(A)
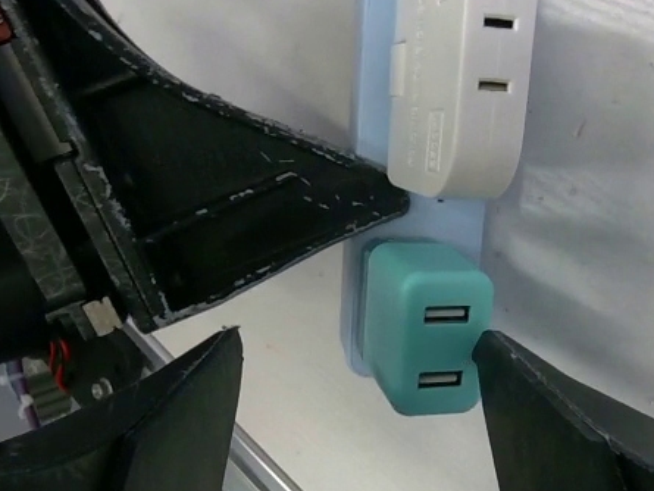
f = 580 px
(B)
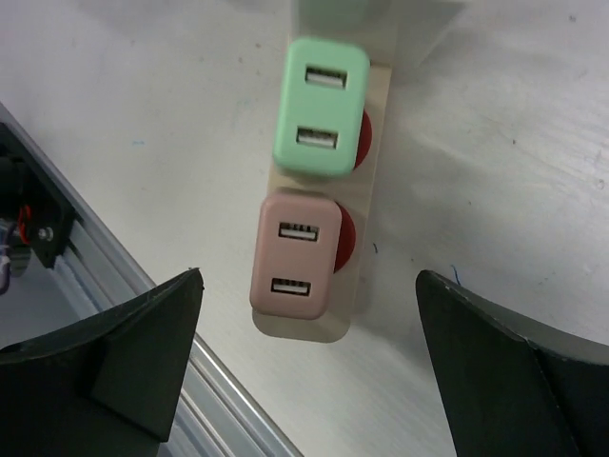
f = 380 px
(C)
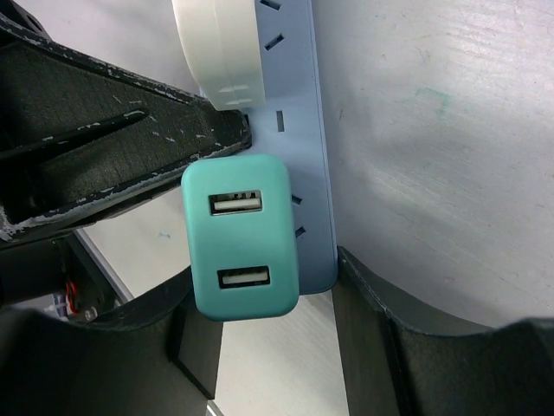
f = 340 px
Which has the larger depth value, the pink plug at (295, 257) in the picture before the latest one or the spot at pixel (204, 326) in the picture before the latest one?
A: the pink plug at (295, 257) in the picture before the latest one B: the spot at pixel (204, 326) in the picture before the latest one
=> B
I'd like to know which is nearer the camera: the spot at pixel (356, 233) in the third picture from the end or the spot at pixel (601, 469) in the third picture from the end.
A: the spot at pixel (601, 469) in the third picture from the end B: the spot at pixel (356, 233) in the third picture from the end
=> A
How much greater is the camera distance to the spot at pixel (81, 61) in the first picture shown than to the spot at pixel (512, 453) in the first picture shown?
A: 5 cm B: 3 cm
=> B
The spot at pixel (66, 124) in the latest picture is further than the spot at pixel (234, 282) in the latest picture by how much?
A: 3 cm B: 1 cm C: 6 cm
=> A
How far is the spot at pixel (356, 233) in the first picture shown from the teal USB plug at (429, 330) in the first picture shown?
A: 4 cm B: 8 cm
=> A
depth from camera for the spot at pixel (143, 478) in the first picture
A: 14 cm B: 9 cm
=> B
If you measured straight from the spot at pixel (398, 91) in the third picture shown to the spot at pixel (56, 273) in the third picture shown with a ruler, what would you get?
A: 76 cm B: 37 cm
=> B
